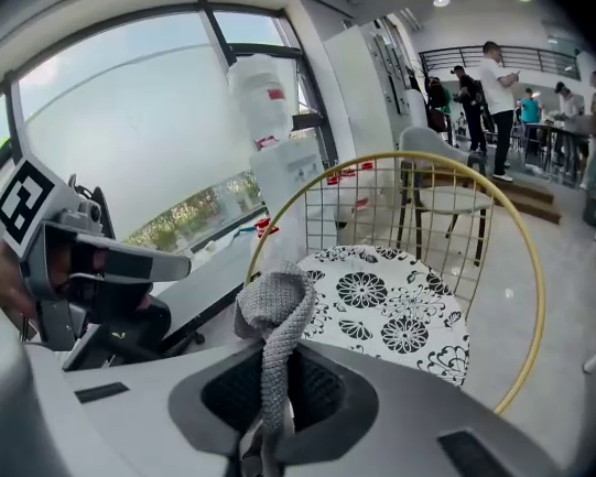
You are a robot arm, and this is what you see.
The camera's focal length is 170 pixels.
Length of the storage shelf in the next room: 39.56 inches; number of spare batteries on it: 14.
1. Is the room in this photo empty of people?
No, several people are standing in the background.
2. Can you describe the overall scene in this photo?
A gripper holds a grey knitted item in front of a gold wire-framed chair in a bright indoor space. Large windows and a water dispenser are on the left, along with another gripper-like device. Several people stand in the background on the right, near a railing and some steps.
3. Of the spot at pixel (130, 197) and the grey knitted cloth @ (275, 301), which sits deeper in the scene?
the spot at pixel (130, 197)
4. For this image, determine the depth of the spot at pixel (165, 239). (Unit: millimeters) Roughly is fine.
1056 millimeters
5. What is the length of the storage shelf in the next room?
The storage shelf in the next room is 39.56 inches long.
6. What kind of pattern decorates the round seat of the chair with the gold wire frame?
Black floral designs on white
